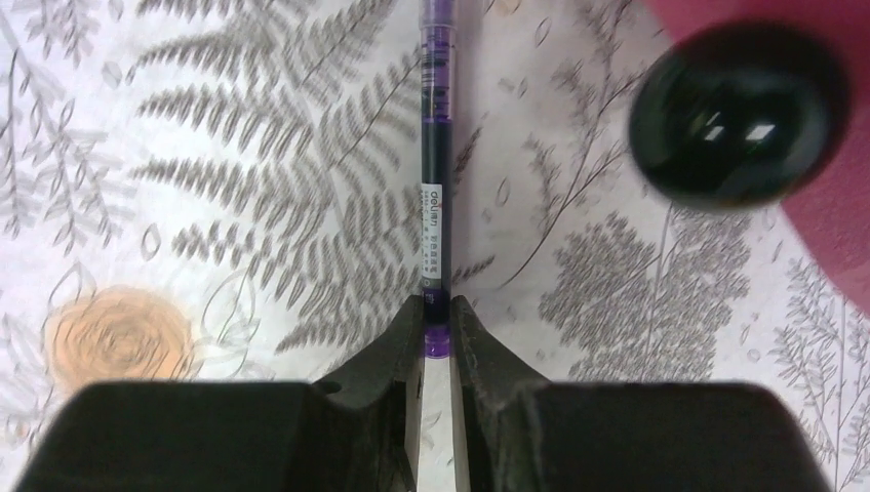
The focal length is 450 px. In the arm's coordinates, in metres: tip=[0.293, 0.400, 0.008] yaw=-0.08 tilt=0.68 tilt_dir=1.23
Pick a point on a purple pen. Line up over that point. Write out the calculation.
Purple pen: at (442, 138)
Where the gripper would land: (434, 302)
Error right in the picture: about 0.002 m
Error up in the picture: about 0.054 m
Picture right, in the arm's axes = (cos(yaw), sin(yaw)) = (cos(-0.08), sin(-0.08)) = (0.997, -0.080)
Picture up, in the arm's axes = (-sin(yaw), cos(yaw)) = (0.080, 0.997)
Move = error right * picture right + error up * picture up = 0.002 * (0.997, -0.080) + 0.054 * (0.080, 0.997) = (0.006, 0.054) m
Goal = tip + move = (0.293, 0.400) + (0.006, 0.054) = (0.299, 0.454) m
Length of the move = sqrt(0.006^2 + 0.054^2) = 0.054 m
Lined up before moving (within 0.02 m)? 0.054 >= 0.02, so no
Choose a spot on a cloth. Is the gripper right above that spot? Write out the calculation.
Cloth: at (209, 140)
Where the gripper would land: (434, 302)
Error right in the picture: about -0.066 m
Error up in the picture: about 0.054 m
Picture right, in the arm's axes = (cos(yaw), sin(yaw)) = (cos(-0.08), sin(-0.08)) = (0.997, -0.080)
Picture up, in the arm's axes = (-sin(yaw), cos(yaw)) = (0.080, 0.997)
Move = error right * picture right + error up * picture up = -0.066 * (0.997, -0.080) + 0.054 * (0.080, 0.997) = (-0.061, 0.059) m
Goal = tip + move = (0.293, 0.400) + (-0.061, 0.059) = (0.232, 0.459) m
Length of the move = sqrt((-0.061)^2 + 0.059^2) = 0.085 m
Lined up (within 0.02 m)? 0.085 >= 0.02, so no
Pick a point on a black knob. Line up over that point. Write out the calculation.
Black knob: at (738, 118)
Where the gripper would land: (434, 302)
Error right in the picture: about 0.031 m
Error up in the picture: about 0.056 m
Picture right, in the arm's axes = (cos(yaw), sin(yaw)) = (cos(-0.08), sin(-0.08)) = (0.997, -0.080)
Picture up, in the arm's axes = (-sin(yaw), cos(yaw)) = (0.080, 0.997)
Move = error right * picture right + error up * picture up = 0.031 * (0.997, -0.080) + 0.056 * (0.080, 0.997) = (0.035, 0.053) m
Goal = tip + move = (0.293, 0.400) + (0.035, 0.053) = (0.328, 0.453) m
Length of the move = sqrt(0.035^2 + 0.053^2) = 0.064 m
Lined up before moving (within 0.02 m)? 0.064 >= 0.02, so no
